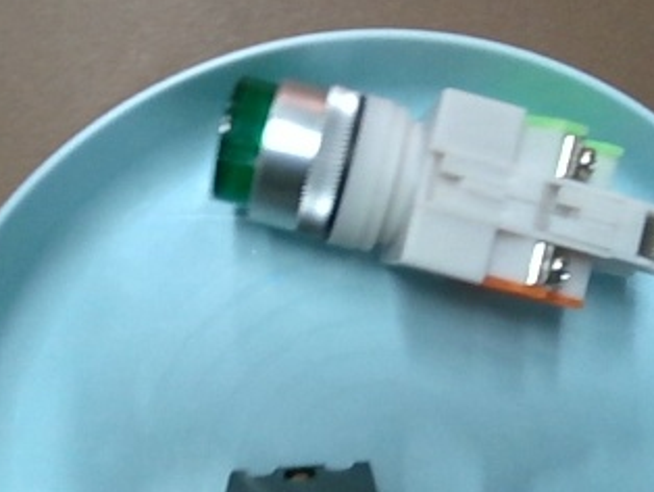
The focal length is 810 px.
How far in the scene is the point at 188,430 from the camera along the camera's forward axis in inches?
6.51

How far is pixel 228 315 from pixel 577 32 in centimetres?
9.4

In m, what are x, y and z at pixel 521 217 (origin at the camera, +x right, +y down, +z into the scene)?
(0.032, -0.005, 0.134)

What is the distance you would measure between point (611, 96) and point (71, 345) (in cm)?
11.6

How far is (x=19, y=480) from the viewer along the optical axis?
163 mm

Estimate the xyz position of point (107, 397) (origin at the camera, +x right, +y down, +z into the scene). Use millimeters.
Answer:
(-45, 31, 164)

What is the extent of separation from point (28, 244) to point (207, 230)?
3.4 centimetres

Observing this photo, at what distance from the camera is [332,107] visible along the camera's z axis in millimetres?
141

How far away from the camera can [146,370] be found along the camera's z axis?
0.16 m

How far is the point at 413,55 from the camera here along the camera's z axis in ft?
0.50

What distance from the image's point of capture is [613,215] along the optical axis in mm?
135

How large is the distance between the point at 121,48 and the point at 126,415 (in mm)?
75

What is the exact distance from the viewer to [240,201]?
0.470 ft

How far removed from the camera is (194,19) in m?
0.17

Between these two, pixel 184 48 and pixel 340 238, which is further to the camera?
pixel 184 48

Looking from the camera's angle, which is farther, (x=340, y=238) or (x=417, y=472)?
(x=417, y=472)

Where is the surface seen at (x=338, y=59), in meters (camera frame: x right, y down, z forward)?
(0.002, -0.035, 0.152)

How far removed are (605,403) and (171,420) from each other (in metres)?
0.09

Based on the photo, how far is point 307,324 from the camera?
0.17 meters
